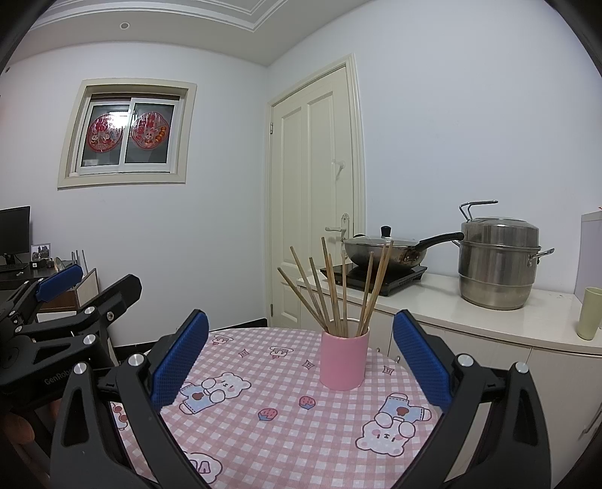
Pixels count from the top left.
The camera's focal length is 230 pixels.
[request] Estimate the camera's range to the pink cup at (344, 359).
1. 536 mm
2. 123 mm
3. 201 mm
4. 328 mm
[reply] 4. 328 mm
[request] Camera distance of the steel steamer pot at (497, 263)?
1. 434 mm
2. 259 mm
3. 726 mm
[reply] 1. 434 mm
[request] Work out how far the white door at (316, 196) is from the pink checked cloth at (286, 425).
1. 2491 mm
2. 1312 mm
[reply] 2. 1312 mm
[request] The white counter at (470, 316) is how far from the camera?
1. 1690 mm
2. 432 mm
3. 855 mm
4. 3343 mm
[reply] 2. 432 mm
[request] Compute the depth of the white door at (316, 196) in camera coordinates.
1. 857 mm
2. 511 mm
3. 1436 mm
[reply] 3. 1436 mm
[request] Under 400 mm from the camera, the pink checked cloth at (286, 425)?
1. Yes
2. No
[reply] 1. Yes
[request] How far off is the surface at (297, 66) from whoever took this picture?
1. 687 mm
2. 1491 mm
3. 3233 mm
4. 7014 mm
[reply] 2. 1491 mm
